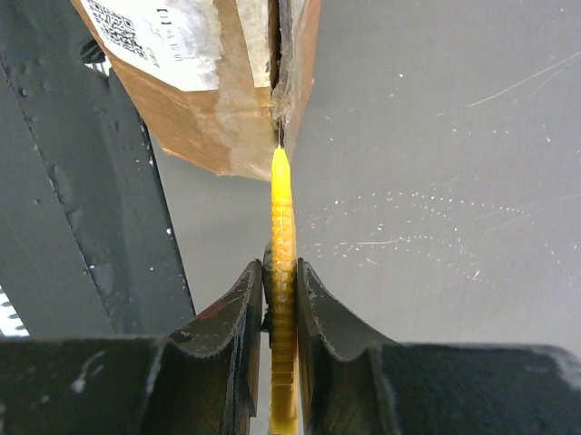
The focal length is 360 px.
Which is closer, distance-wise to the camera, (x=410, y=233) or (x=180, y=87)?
(x=180, y=87)

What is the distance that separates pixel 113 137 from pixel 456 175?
0.967ft

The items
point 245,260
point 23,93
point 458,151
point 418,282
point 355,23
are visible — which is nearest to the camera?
point 23,93

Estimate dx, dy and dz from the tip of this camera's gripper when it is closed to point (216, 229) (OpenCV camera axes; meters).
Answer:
(-0.054, -0.013, 0.128)

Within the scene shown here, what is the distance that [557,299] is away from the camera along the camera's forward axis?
505 mm

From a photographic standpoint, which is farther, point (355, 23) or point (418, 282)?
point (418, 282)

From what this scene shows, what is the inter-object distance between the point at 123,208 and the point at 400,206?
235 millimetres

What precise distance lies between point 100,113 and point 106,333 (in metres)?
0.168

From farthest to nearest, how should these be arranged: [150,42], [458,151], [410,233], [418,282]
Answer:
1. [418,282]
2. [410,233]
3. [458,151]
4. [150,42]

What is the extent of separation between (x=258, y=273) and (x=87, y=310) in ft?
0.657

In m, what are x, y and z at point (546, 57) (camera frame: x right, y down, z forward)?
(0.231, -0.147, 0.317)

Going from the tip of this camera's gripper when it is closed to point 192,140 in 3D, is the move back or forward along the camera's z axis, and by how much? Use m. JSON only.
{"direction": "forward", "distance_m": 0.023}

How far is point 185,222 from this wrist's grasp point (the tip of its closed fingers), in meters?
0.140

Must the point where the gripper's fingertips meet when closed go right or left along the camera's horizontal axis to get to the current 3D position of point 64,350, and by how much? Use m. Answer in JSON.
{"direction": "left", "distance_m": 0.017}

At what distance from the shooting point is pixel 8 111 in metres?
0.196

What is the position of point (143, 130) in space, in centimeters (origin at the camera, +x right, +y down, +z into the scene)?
(-9.5, -5.8, 23.0)

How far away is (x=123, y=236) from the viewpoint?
9.86 inches

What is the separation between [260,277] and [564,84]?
378 mm

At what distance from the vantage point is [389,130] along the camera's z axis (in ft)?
0.964

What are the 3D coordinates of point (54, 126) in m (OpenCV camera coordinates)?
(-0.139, -0.056, 0.208)

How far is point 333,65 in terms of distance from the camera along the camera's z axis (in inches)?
10.06

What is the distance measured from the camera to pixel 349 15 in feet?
0.803

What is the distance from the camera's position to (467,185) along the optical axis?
13.80 inches

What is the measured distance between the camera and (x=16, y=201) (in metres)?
0.216

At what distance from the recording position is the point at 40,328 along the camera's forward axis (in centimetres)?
25.5

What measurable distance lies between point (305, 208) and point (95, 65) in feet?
0.577

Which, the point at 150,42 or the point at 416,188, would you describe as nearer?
the point at 150,42
